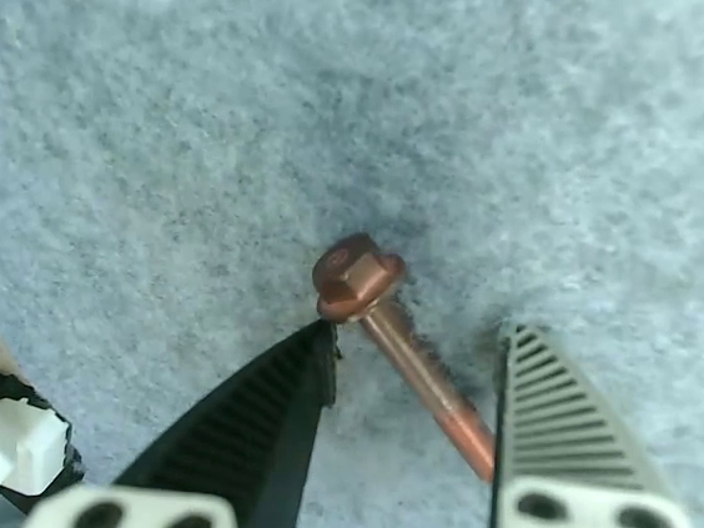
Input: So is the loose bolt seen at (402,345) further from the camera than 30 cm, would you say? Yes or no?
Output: no
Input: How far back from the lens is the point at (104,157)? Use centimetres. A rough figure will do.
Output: 13 cm
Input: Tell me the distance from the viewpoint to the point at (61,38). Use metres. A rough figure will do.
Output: 0.11 m
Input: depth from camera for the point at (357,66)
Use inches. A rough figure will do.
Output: 4 in
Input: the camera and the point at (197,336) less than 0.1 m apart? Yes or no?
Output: no
